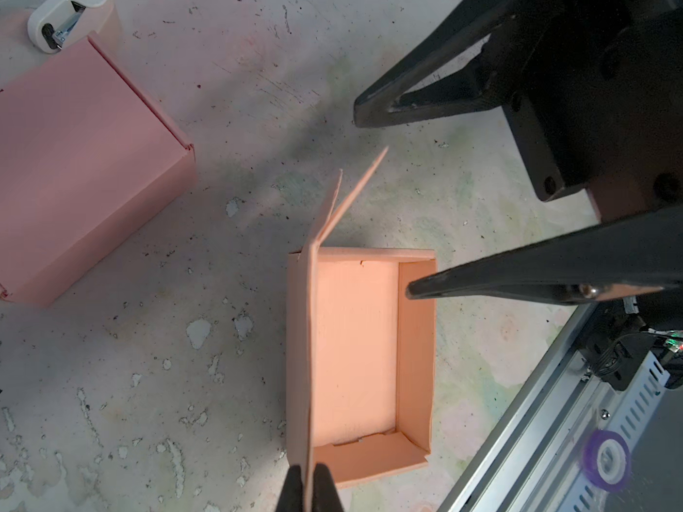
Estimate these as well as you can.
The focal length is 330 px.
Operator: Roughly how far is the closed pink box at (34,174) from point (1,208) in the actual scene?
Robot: 2.7 cm.
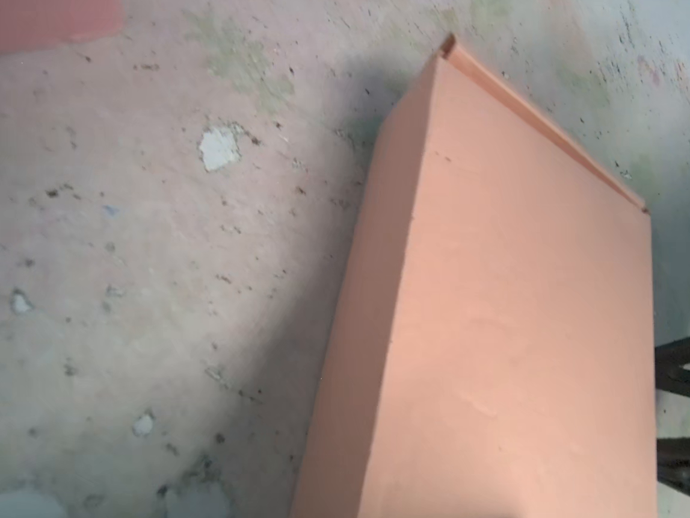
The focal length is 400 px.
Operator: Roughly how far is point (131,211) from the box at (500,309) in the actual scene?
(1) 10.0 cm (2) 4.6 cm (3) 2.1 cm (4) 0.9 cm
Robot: 1
